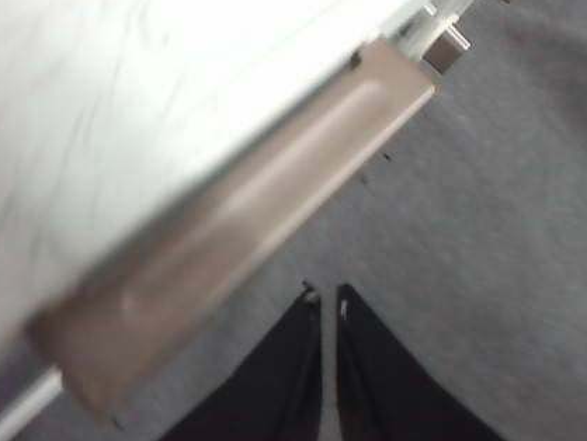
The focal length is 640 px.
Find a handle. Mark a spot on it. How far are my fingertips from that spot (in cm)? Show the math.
Where the fingertips would meet: at (334, 305), depth ≈ 12.3 cm
Handle: at (250, 222), depth ≈ 17.0 cm
Forward = object depth − fingertip depth = 17.0 − 12.3 = 4.7 cm
Right of the fingertips ≈ -2.2 cm
Down from the fingertips ≈ -1.1 cm
Total distance = √(forward² + right² + down²) = √(4.7² + (-2.2)² + (-1.1)²) = 5.3 cm
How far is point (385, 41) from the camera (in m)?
0.21
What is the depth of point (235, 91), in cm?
16.9
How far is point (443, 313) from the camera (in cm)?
38.5
